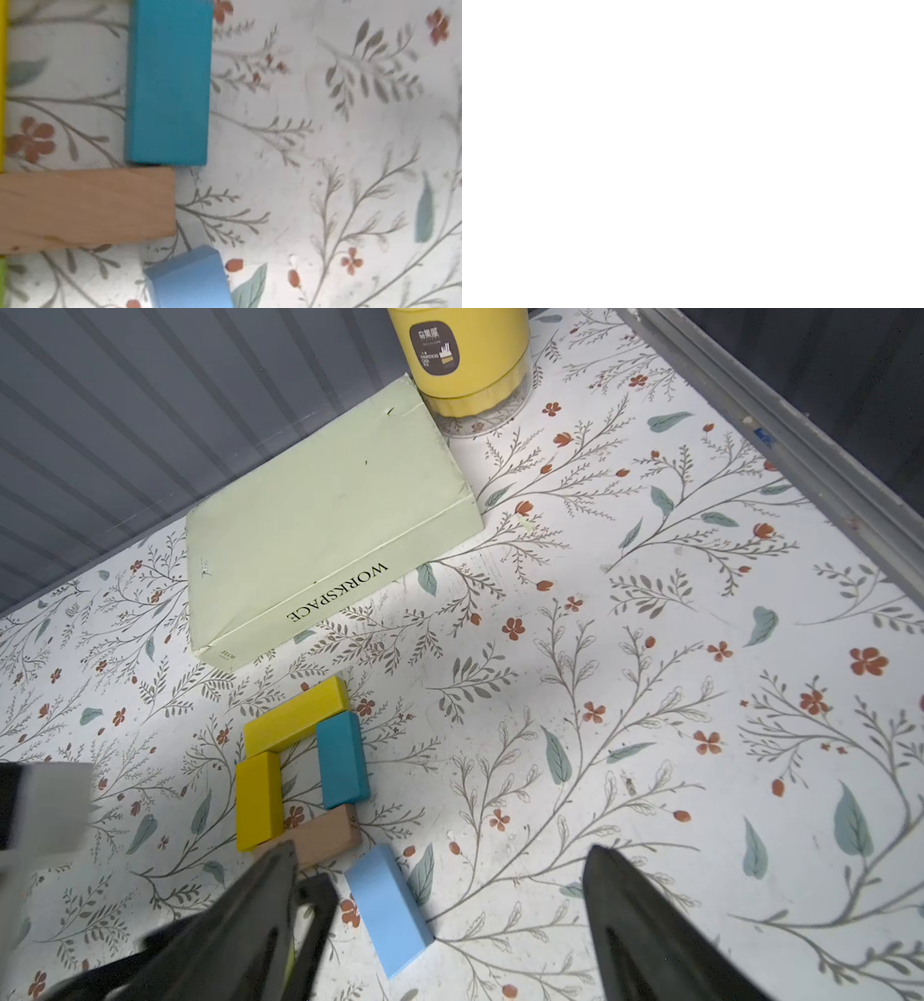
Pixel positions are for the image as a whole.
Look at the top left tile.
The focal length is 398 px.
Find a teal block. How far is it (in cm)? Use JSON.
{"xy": [168, 76], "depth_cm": 14.5}
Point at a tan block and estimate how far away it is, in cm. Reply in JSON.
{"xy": [60, 211], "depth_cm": 13.3}
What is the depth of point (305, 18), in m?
0.18
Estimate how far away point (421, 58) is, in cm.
20.4
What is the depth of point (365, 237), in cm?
19.3
